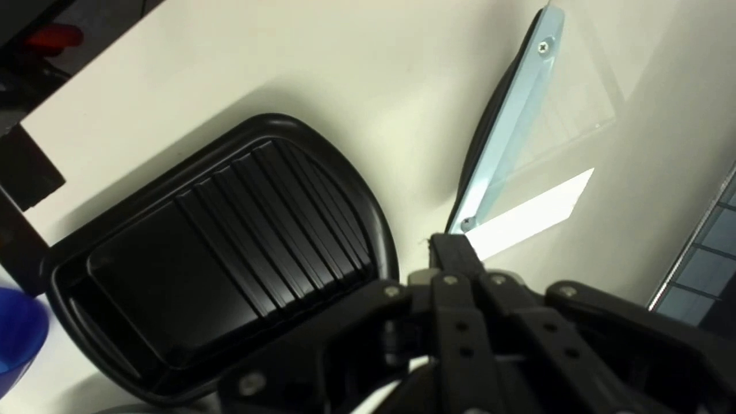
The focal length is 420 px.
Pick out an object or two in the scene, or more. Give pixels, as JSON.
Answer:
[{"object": "wire rack", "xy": [693, 239]}]

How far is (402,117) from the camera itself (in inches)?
10.76

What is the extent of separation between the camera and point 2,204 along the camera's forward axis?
32.2 cm

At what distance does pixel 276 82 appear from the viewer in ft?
0.895

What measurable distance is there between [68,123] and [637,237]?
40.1 cm

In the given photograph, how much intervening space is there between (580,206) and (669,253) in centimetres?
7.1

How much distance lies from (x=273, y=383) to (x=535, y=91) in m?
0.192

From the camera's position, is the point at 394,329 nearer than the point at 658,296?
Yes

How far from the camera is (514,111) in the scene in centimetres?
21.8

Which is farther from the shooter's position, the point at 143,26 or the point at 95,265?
the point at 95,265

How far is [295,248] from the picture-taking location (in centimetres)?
30.9

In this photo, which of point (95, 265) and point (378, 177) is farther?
point (95, 265)

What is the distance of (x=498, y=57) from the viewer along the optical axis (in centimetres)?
25.6

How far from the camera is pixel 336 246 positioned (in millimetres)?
304

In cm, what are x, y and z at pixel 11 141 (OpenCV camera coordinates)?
(-25.9, -4.8, 30.4)

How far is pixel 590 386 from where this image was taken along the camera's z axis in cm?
7.7

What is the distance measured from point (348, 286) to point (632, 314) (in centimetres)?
22.4

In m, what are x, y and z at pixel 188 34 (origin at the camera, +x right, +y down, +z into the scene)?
(-0.115, -0.110, 0.268)
